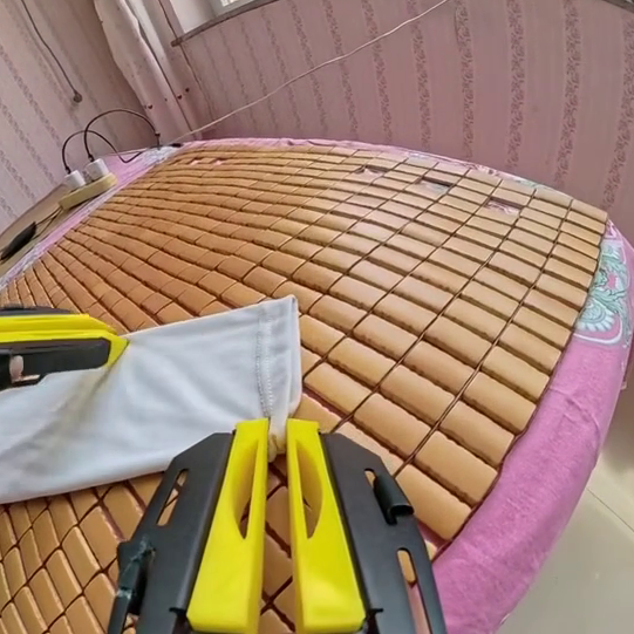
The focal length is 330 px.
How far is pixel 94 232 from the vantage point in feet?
1.710

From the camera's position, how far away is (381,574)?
0.054 metres

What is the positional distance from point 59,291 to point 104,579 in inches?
16.80

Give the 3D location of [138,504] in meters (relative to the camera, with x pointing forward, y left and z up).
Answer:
(0.151, 0.105, -0.104)

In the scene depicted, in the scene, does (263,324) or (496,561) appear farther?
(263,324)

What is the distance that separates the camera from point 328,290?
0.252 meters

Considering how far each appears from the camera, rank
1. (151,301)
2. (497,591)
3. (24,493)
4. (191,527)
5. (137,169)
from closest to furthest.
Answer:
1. (191,527)
2. (497,591)
3. (24,493)
4. (151,301)
5. (137,169)

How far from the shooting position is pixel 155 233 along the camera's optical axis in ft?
1.366

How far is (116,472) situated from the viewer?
161 mm

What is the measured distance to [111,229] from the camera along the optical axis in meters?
0.496

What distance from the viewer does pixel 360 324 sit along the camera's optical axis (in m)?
0.221

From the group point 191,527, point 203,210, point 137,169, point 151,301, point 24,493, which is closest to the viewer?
point 191,527

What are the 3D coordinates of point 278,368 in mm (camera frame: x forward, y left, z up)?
(196, 23, -30)

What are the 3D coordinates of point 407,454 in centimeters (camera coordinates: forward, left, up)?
(15.2, -4.7, -6.5)

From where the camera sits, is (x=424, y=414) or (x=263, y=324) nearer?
(x=424, y=414)

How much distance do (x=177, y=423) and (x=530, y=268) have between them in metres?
0.280

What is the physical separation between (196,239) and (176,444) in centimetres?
26.3

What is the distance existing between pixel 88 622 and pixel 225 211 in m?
0.426

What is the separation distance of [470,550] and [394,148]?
47.4 centimetres

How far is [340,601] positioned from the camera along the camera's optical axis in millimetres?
48

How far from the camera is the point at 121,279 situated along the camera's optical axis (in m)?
0.353

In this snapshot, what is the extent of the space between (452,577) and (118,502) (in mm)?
194

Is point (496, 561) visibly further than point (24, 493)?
No
